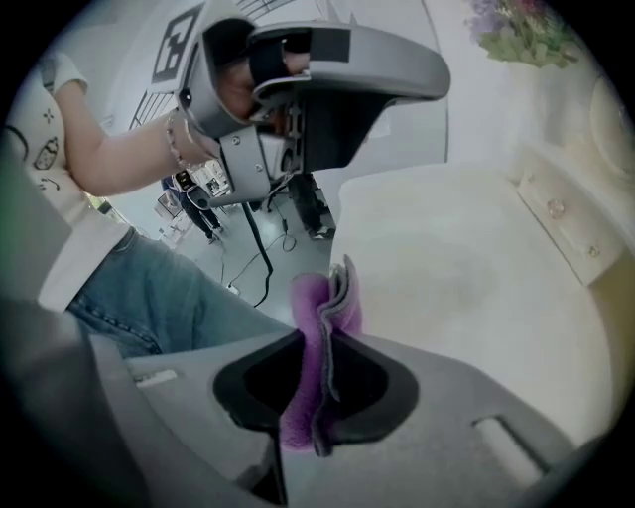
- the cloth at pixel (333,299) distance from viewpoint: 4.3 in
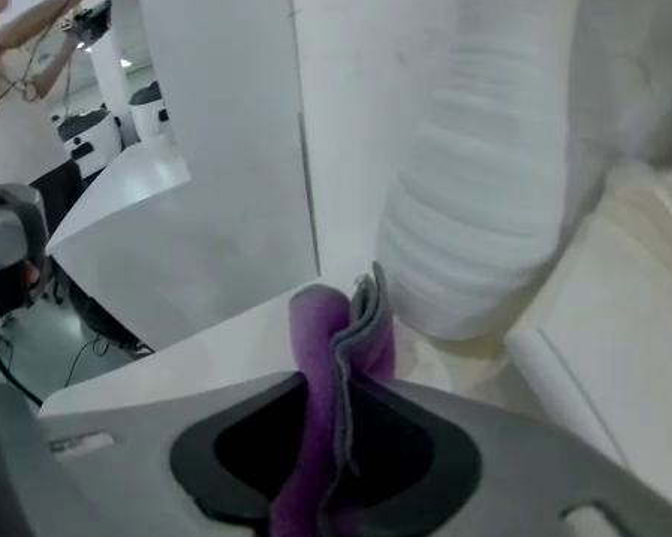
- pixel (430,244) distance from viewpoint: 3.8 in
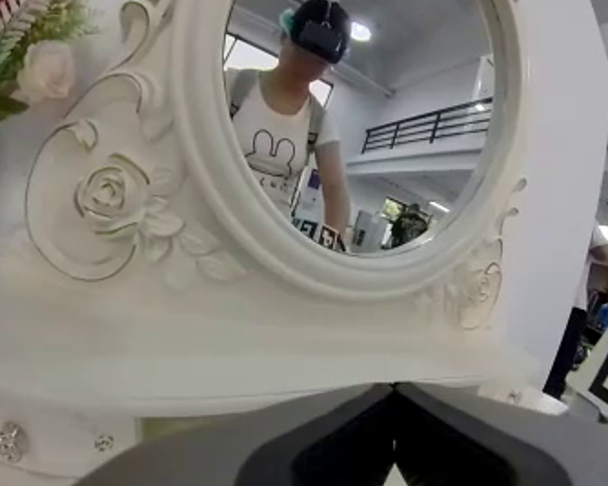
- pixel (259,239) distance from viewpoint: 10.9 in
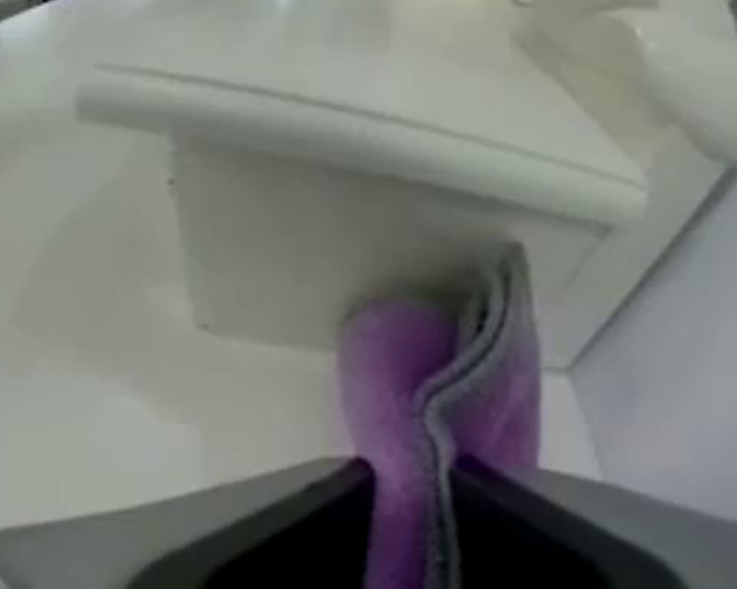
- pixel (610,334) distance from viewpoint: 6.3 in
